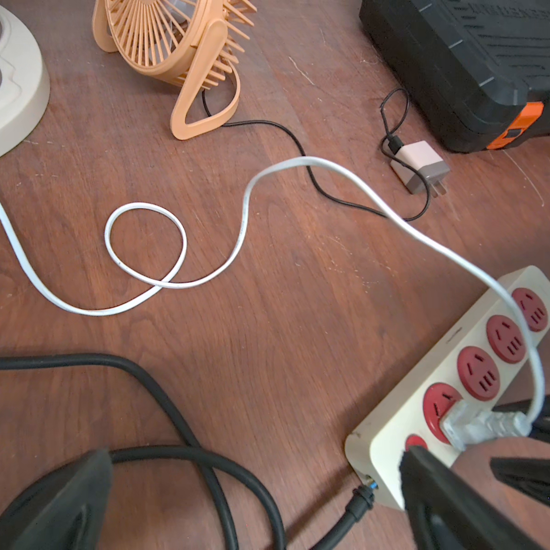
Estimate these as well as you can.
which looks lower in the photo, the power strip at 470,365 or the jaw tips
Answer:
In the photo, the jaw tips appear lower than the power strip at 470,365.
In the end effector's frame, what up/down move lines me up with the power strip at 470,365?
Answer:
Move 6.1 centimeters down.
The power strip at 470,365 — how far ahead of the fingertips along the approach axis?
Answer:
The power strip at 470,365 is 10.9 centimeters ahead.
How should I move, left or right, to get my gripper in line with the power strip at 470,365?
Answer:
Confirmed: right.
